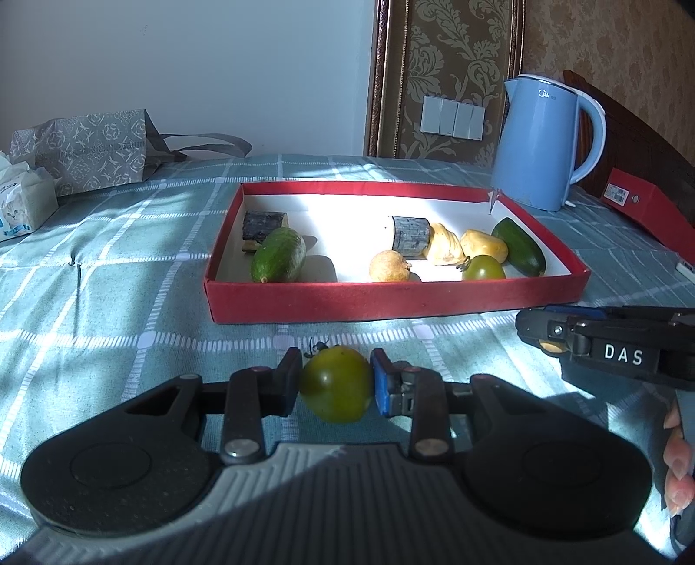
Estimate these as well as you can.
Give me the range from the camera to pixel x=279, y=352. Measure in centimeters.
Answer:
18.3 cm
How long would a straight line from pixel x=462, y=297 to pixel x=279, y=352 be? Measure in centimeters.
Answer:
12.5 cm
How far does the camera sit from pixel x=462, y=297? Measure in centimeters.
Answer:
20.8 cm
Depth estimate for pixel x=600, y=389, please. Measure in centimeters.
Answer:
15.7 cm
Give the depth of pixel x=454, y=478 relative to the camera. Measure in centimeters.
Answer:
5.0 cm
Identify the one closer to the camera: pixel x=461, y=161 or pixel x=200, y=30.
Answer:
Pixel x=200, y=30
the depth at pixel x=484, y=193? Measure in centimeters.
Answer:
37.5 cm
